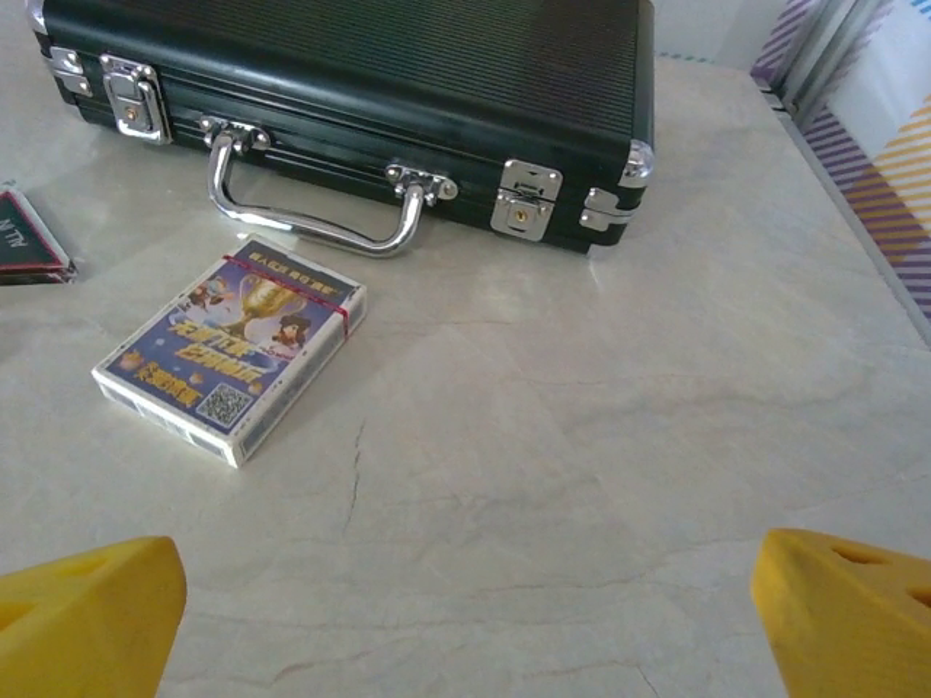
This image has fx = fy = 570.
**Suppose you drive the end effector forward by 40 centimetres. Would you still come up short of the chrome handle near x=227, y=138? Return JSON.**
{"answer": false}

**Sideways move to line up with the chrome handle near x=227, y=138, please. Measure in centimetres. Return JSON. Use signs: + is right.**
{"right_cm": -11.3}

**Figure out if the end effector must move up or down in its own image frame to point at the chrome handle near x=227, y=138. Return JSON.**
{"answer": "up"}

